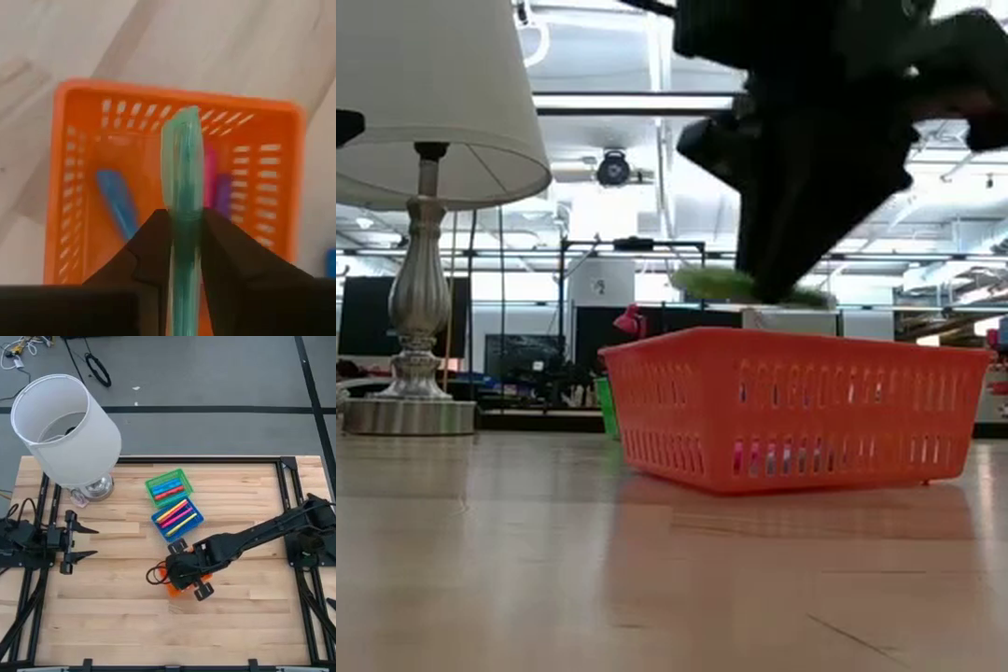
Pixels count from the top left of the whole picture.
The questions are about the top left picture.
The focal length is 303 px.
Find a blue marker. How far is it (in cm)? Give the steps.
Pixel: (117, 209)
Endpoints: (108, 208), (131, 197)
Size in pixels = sqrt((131 - 108)**2 + (208 - 197)**2) = 25 px
Physical size ~ 1.5 cm
Distance from the camera = focal length * physical size / size in pixels = 303 * 1.5 / 25 = 18.2 cm
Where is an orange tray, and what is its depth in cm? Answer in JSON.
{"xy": [79, 168], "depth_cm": 15.8}
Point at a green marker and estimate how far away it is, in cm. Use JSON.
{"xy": [183, 187], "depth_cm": 10.1}
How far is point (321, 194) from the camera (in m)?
0.208
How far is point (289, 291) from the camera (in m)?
0.047
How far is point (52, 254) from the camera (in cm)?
12.2
